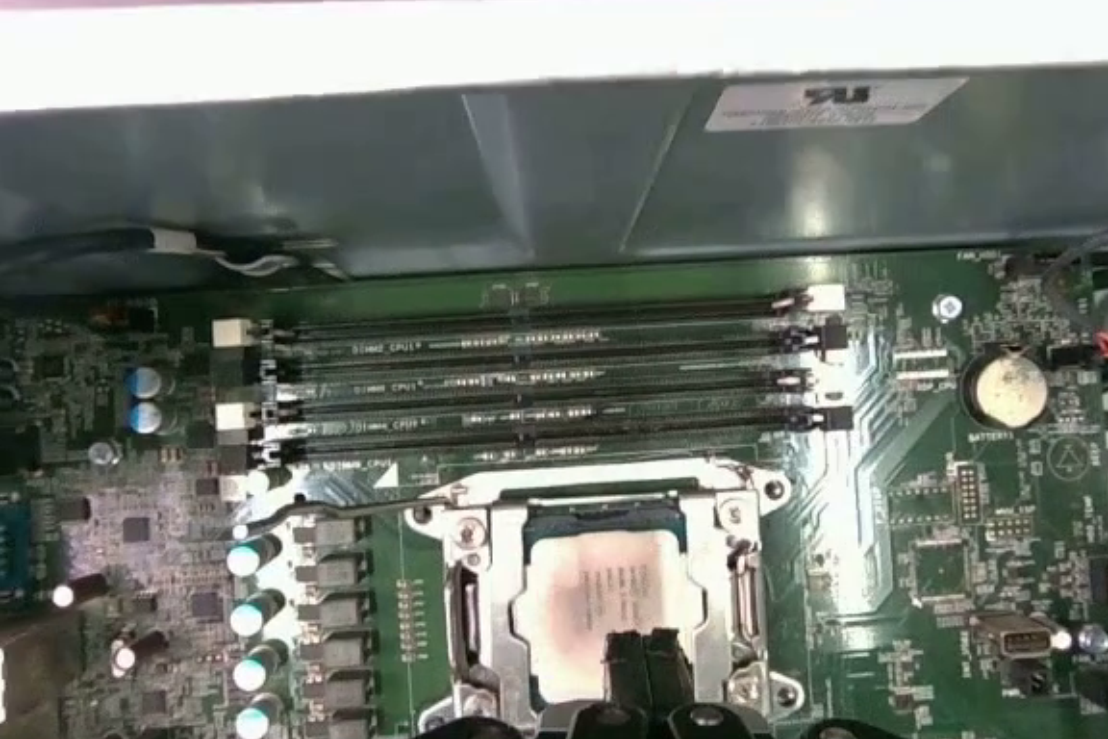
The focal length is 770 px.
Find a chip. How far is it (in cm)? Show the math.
Pixel: (597, 586)
Edge pixels: (514, 625), (703, 601)
Size in pixels = √((703 - 514)² + (625 - 601)²) = 191 px
Actual size ≈ 5.0 cm
Distance = focal length × actual size / size in pixels = 770 × 5.0 / 191 = 20.2 cm
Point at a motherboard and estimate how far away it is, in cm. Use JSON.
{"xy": [312, 524], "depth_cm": 20.2}
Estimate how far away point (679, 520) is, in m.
0.20
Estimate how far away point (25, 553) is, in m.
0.20
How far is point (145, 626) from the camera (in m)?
0.20
